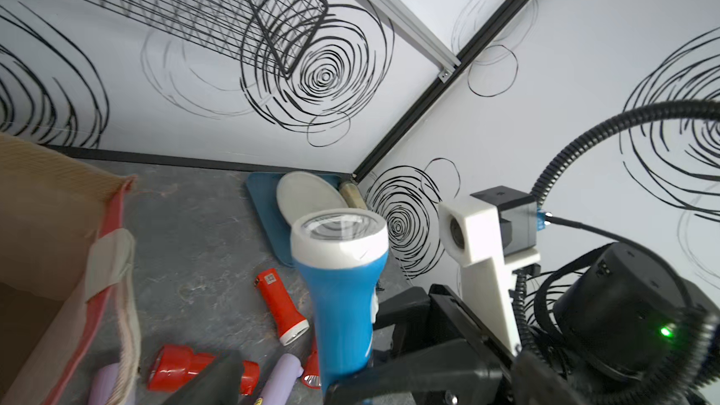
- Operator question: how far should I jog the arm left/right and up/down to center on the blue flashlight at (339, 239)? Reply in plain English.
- To face the blue flashlight head-on, the hand should translate 1.6 centimeters to the left and 1.9 centimeters up.
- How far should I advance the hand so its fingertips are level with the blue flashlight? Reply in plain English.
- For the fingertips to be even with the blue flashlight, the arm must advance 4.0 centimeters.
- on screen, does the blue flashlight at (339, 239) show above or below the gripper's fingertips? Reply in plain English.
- The blue flashlight at (339, 239) appears above the gripper's fingertips in the camera image.
